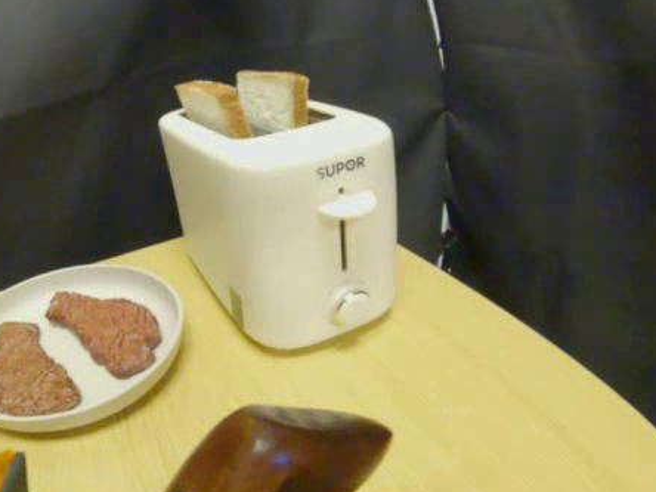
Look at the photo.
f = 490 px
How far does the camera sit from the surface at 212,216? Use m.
0.339 m.
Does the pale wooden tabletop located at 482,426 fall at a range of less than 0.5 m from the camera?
Yes.
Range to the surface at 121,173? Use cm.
55.8 cm.
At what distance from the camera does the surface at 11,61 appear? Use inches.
16.9 in.
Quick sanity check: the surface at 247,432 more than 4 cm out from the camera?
Yes.
